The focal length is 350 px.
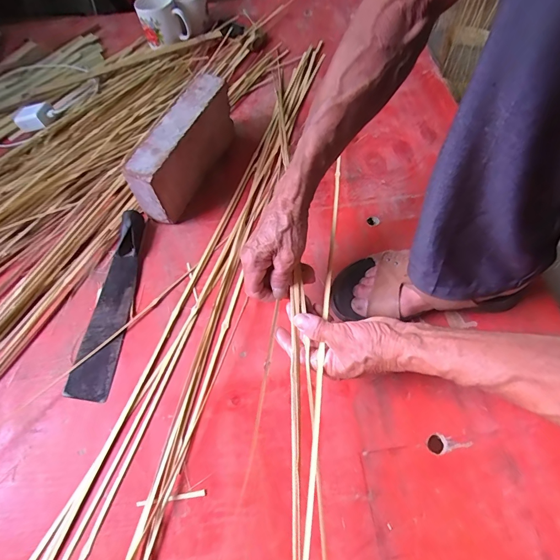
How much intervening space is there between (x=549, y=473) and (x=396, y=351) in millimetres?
267

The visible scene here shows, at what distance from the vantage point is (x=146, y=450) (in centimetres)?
42.2

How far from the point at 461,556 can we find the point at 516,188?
0.38 metres

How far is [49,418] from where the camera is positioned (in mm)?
441

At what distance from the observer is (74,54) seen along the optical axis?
2.525ft

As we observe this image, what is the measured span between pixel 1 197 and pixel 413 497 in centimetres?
72.0

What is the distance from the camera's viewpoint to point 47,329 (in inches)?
19.45

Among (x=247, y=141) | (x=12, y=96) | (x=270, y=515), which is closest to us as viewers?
(x=270, y=515)

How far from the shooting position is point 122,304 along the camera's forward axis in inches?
19.74

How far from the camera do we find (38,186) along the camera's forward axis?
1.887ft

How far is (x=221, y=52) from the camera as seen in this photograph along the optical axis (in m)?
0.73

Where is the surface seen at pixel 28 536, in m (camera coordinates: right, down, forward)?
(-0.277, 0.282, 0.387)

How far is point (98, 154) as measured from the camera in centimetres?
61.0

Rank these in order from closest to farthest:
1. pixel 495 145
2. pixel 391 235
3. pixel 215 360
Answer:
pixel 495 145, pixel 215 360, pixel 391 235

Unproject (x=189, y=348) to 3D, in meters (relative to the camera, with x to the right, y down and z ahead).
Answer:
(-0.123, 0.092, 0.477)

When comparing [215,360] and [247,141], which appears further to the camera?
[247,141]

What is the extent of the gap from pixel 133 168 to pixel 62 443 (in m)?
0.36

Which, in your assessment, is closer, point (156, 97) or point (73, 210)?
point (73, 210)

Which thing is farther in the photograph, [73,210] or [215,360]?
[73,210]

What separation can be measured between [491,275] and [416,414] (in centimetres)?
19.1

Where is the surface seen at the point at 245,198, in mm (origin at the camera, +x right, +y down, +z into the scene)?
(-58, -135, 583)

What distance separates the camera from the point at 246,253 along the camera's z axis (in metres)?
0.40

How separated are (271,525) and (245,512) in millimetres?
32
